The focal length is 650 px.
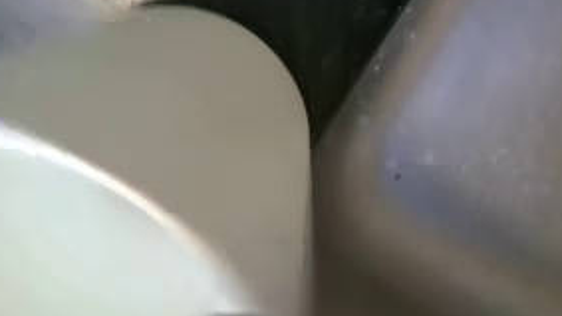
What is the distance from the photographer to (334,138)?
0.153 metres

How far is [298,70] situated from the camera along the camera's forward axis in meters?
0.147

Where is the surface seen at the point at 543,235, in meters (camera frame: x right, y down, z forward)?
(0.064, 0.019, 0.154)

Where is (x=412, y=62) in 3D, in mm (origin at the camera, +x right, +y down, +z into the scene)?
(29, -21, 142)

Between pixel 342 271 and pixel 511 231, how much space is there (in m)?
0.043

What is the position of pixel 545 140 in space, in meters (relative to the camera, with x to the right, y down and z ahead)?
(0.061, -0.004, 0.144)

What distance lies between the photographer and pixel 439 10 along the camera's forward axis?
13.6 cm

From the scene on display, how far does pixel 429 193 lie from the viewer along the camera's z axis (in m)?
0.156

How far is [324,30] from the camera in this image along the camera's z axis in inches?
5.62

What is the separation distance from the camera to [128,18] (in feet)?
0.484

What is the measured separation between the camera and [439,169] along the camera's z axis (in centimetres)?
15.2

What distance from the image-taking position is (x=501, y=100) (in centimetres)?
14.2

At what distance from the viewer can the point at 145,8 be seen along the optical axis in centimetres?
14.7
